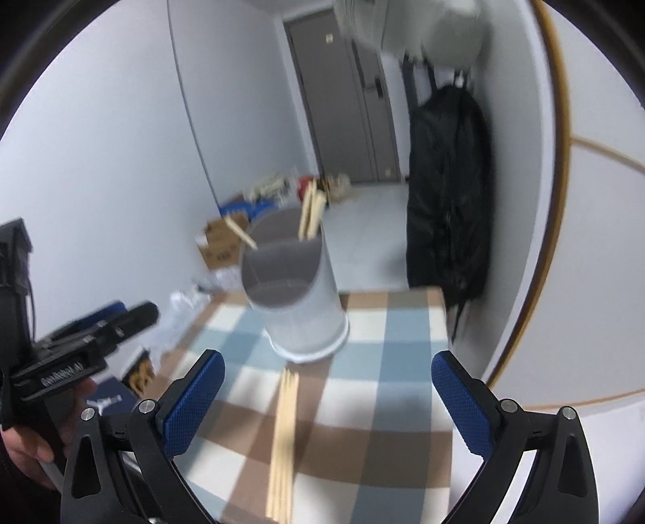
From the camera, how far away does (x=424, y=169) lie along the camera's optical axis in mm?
330

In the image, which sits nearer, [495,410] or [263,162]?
[495,410]

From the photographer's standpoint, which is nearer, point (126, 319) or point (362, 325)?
point (126, 319)

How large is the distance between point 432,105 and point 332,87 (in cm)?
212.1

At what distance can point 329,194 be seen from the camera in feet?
6.373

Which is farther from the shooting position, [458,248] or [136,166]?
[136,166]

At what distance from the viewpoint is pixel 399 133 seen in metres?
1.902

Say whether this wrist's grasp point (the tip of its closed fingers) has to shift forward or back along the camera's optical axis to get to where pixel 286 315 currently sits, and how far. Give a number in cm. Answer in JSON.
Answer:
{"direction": "forward", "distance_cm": 13.3}

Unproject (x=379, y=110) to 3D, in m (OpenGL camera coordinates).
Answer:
(0.445, 1.523, -1.826)

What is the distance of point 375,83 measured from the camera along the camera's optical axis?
166.5cm

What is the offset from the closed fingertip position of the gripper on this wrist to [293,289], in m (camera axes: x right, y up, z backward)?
(-0.041, 0.026, -0.143)

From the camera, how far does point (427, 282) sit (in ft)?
1.492

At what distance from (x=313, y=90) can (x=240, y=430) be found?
2.575 m

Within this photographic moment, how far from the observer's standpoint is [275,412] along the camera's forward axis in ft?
0.845

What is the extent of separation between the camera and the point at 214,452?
0.708 feet

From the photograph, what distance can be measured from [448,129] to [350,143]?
2.129m

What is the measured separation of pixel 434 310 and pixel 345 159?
89.43 inches

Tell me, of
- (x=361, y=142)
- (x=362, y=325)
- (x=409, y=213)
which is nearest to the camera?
(x=362, y=325)

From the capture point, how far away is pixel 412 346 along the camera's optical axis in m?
0.297

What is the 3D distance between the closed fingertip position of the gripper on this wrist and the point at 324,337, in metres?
0.173

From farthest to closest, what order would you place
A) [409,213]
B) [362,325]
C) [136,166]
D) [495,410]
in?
[136,166] → [409,213] → [362,325] → [495,410]

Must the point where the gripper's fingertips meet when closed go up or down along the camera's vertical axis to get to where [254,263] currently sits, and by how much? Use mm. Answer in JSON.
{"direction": "up", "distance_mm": 58}

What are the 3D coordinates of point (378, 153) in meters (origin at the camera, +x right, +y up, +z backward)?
(0.459, 1.194, -2.097)

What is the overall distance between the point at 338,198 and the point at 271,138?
748mm

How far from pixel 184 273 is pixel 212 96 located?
3.569 feet

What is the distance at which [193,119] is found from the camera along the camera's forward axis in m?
1.008

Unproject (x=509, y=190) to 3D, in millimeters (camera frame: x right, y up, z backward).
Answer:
(246, 123, -258)
